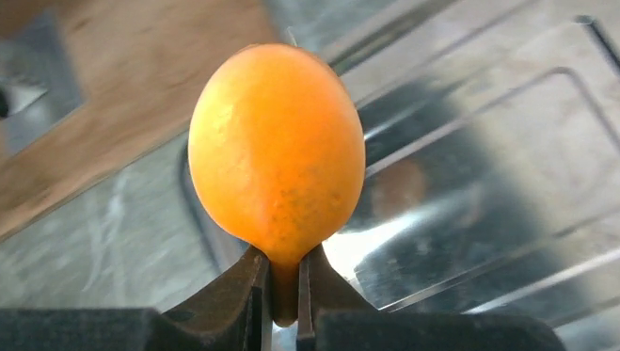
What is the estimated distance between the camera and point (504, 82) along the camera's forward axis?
0.250m

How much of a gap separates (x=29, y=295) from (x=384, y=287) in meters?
0.328

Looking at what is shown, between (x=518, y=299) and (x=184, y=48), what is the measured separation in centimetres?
28.8

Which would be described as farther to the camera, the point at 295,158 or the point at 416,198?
the point at 416,198

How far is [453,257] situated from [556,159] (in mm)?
82

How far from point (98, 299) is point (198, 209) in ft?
0.421

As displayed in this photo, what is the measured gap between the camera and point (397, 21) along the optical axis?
27.2cm

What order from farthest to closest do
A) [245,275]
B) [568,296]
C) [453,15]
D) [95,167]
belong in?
[95,167] > [453,15] > [568,296] > [245,275]

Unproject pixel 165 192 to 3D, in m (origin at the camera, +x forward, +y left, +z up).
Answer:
(0.327, 0.117, -0.014)

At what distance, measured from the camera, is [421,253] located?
10.21 inches

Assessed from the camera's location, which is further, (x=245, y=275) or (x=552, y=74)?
(x=552, y=74)

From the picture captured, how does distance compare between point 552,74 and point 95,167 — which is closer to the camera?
point 552,74

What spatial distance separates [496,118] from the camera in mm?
250

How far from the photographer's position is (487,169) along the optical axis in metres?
0.250

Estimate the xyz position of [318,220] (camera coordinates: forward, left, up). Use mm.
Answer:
(112, -2, -12)

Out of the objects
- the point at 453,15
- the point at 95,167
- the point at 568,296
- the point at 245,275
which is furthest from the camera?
the point at 95,167

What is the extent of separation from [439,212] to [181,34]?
0.761 feet

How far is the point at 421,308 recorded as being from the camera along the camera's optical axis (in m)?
0.257

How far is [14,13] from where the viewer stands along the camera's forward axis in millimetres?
375

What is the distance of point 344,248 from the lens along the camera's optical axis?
0.275 meters

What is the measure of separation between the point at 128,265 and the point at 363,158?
28.2 centimetres

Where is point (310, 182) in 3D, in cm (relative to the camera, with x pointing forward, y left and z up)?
(10.9, 0.0, -0.2)

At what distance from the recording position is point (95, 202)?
0.350 meters
